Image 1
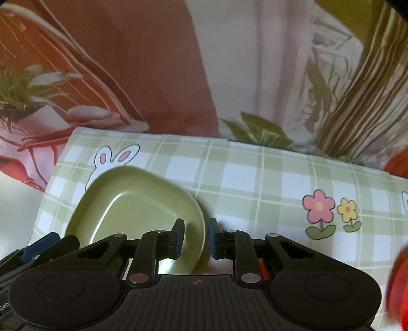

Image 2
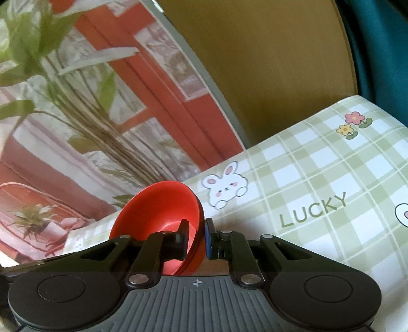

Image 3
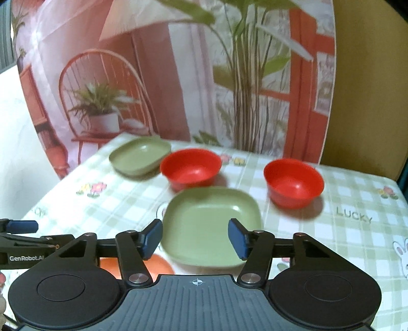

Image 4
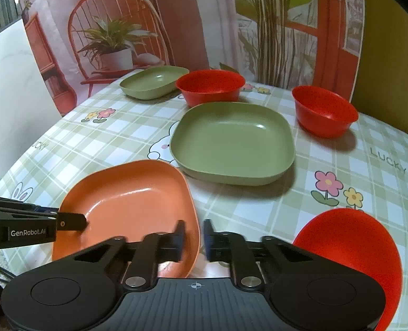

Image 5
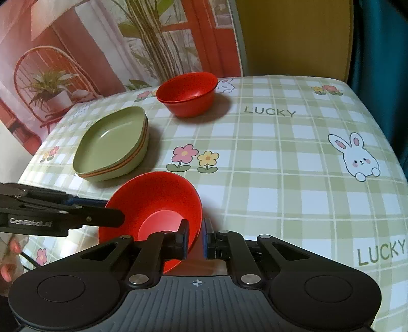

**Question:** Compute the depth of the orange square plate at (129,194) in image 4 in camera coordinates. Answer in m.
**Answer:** 0.193 m

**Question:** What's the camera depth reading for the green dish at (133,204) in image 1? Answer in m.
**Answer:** 0.186 m

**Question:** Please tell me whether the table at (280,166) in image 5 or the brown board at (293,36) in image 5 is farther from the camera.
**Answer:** the brown board

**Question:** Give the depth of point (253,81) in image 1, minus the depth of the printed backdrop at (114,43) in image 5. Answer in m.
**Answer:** -0.254 m

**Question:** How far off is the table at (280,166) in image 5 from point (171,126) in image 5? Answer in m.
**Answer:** 0.209 m

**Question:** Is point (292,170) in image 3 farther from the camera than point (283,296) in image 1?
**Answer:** yes

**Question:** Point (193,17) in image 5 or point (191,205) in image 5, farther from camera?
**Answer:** point (193,17) in image 5

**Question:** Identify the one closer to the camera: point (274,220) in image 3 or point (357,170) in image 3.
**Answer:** point (274,220) in image 3

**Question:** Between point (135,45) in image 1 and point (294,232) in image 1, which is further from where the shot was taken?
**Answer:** point (294,232) in image 1

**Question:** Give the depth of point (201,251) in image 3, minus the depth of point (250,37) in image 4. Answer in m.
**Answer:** -0.131 m

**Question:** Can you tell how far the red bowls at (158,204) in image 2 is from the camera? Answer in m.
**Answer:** 0.207 m

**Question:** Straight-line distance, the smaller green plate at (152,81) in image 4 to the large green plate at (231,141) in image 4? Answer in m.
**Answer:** 0.307 m

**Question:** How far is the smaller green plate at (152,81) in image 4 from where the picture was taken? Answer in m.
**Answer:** 0.451 m

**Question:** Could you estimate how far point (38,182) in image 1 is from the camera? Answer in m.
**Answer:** 0.534 m

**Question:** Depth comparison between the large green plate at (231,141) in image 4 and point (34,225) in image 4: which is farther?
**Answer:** the large green plate at (231,141) in image 4

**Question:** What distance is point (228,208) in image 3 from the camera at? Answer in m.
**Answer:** 0.320 m

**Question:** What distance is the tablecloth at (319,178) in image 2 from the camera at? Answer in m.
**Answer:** 0.220 m

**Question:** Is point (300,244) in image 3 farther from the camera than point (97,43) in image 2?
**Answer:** no

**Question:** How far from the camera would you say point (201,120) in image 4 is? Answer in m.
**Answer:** 0.288 m

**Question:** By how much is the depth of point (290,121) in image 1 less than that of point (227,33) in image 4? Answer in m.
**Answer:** 0.202 m

